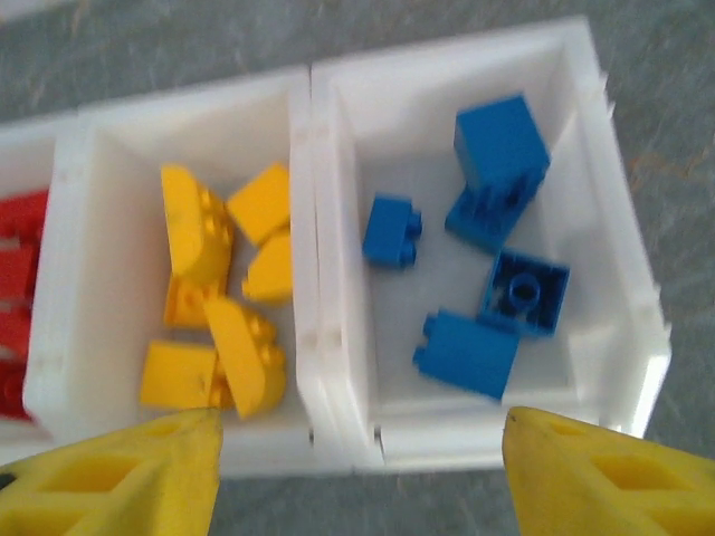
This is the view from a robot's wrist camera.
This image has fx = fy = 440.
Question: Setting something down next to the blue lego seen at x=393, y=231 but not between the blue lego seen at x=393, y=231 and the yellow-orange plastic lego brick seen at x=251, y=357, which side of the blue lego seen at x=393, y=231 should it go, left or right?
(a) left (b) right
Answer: b

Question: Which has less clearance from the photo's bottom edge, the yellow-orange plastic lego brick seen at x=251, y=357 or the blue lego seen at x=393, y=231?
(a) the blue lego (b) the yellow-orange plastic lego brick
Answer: b

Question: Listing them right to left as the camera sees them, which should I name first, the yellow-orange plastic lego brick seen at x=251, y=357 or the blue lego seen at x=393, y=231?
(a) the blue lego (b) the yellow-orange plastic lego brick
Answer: a

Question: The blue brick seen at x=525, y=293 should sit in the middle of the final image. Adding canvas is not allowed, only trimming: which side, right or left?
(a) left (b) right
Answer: a

